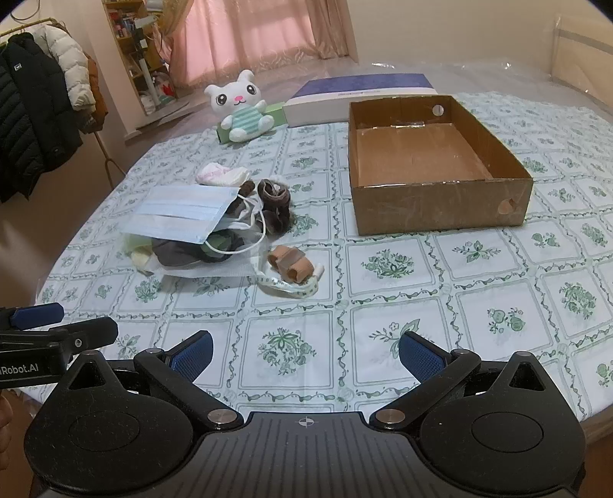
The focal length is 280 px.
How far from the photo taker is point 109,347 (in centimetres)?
28.7

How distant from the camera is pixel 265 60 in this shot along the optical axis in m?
1.73

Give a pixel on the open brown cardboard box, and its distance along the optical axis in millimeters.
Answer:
[440, 207], 283 millimeters

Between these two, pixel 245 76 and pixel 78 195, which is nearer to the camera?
pixel 245 76

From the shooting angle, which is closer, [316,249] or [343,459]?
[343,459]

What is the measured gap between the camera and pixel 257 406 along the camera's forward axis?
218mm

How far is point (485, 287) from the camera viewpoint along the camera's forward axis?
0.778ft

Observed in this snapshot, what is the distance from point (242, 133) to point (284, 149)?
0.13m

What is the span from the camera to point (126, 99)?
1.39 metres

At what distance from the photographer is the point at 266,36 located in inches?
63.01

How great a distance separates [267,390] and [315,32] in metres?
2.19

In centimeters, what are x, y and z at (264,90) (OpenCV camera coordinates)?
(-17.7, -74.8, 106.2)

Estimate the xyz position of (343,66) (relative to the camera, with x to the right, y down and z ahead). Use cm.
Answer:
(19.3, -100.6, 119.9)

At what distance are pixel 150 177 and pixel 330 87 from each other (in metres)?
0.52

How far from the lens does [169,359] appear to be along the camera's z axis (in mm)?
92

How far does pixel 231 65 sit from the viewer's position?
5.805 feet

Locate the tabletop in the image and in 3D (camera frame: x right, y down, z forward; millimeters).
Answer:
(459, 306), at (140, 38, 233)

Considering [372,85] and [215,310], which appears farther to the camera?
[372,85]

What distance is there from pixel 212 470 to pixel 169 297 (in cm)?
32.2
